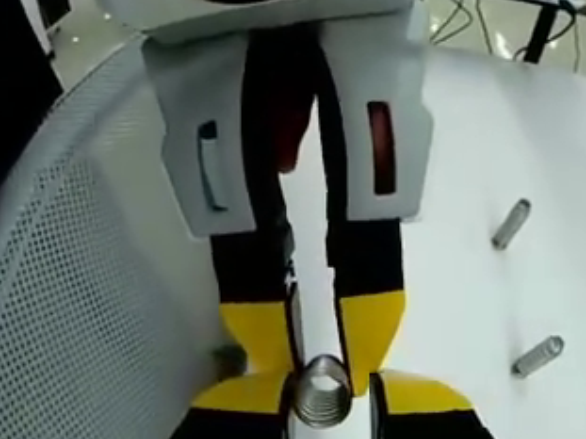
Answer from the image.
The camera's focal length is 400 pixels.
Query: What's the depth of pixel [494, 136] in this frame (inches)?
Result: Its depth is about 16.5 inches.
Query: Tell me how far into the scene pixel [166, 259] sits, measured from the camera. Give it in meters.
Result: I'd estimate 0.302 meters.
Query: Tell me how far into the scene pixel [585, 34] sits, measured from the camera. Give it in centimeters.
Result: Maybe 240.0 centimeters.
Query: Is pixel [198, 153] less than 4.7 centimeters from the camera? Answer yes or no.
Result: No
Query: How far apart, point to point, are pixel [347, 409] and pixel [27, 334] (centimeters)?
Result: ~17.4 centimeters
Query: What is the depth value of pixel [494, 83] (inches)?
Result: Pixel [494, 83] sits about 19.2 inches away.
